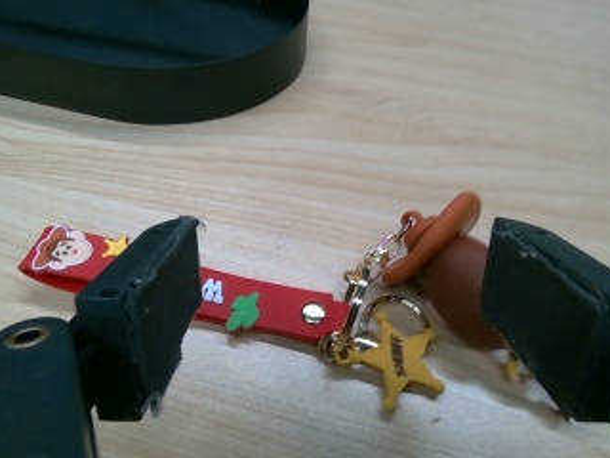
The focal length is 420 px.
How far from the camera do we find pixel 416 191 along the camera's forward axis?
181 mm

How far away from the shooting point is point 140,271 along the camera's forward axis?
0.244ft

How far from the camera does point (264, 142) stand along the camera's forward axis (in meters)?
0.20

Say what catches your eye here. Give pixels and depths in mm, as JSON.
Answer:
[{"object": "keychain", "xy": [286, 312], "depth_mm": 134}, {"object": "brown charm", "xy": [452, 260], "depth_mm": 126}, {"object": "gold star", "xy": [395, 355], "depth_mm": 126}, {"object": "red strap", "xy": [220, 294], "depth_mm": 136}, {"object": "table", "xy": [498, 115], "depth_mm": 223}]

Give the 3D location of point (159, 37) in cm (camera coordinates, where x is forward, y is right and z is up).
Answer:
(25.1, -8.9, 11.7)

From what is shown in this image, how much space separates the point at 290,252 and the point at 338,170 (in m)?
0.05

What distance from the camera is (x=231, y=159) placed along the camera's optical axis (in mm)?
188

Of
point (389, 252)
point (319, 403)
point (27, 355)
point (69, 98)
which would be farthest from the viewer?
point (69, 98)

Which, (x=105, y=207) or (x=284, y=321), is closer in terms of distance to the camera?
(x=284, y=321)

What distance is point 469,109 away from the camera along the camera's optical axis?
22.5 centimetres

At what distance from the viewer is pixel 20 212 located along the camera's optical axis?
16.2 centimetres

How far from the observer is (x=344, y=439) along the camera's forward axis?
116mm

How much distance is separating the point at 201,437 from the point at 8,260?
9.7 cm

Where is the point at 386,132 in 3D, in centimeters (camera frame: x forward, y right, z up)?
(20.7, 4.1, 4.8)

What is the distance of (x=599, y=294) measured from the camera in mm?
66

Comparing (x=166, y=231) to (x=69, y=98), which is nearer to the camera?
(x=166, y=231)

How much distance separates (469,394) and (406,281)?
0.136 ft

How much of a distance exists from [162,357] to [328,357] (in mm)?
63
